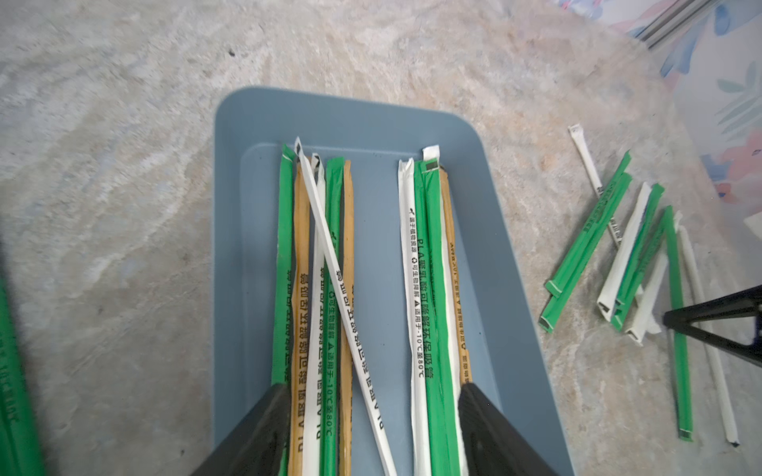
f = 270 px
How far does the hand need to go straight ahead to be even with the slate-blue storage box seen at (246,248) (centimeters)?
8.5 cm from the fingertips.
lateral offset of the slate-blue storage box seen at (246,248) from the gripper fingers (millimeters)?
That's 81 mm to the left.
